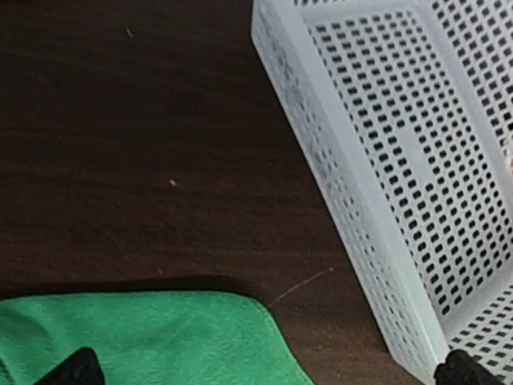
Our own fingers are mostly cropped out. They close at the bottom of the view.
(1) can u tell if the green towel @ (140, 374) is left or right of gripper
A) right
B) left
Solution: B
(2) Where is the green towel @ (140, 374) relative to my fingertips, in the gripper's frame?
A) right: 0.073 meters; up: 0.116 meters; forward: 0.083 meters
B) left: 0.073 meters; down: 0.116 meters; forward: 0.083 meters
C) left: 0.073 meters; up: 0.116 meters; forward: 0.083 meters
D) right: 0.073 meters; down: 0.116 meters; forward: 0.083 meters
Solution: B
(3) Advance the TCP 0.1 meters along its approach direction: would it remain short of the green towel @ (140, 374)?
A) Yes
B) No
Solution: B
